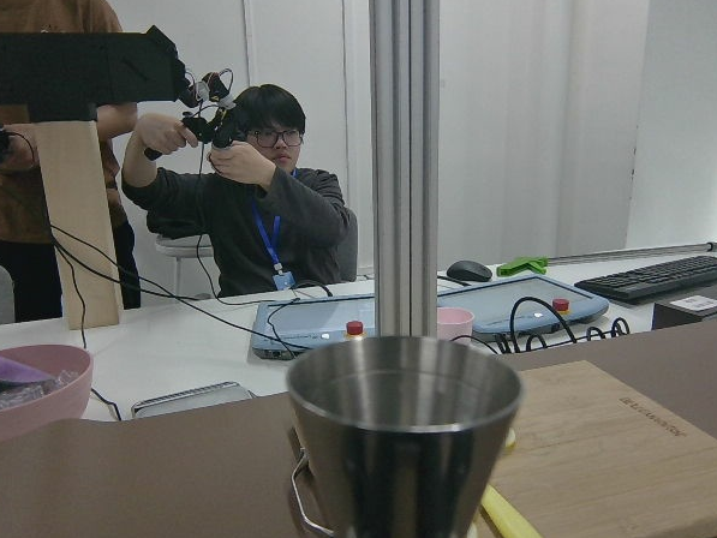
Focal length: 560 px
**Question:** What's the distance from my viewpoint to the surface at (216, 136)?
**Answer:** approx. 115.8 cm

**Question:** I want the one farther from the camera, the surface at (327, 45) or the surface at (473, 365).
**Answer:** the surface at (327, 45)

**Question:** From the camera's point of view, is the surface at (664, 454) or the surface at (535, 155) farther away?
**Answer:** the surface at (535, 155)

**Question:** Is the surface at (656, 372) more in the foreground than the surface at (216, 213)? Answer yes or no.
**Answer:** yes

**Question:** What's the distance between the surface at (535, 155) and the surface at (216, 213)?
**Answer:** approx. 161.7 cm

